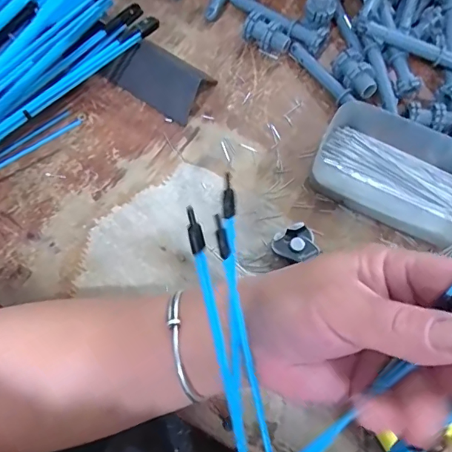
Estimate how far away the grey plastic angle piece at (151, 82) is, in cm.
35.3
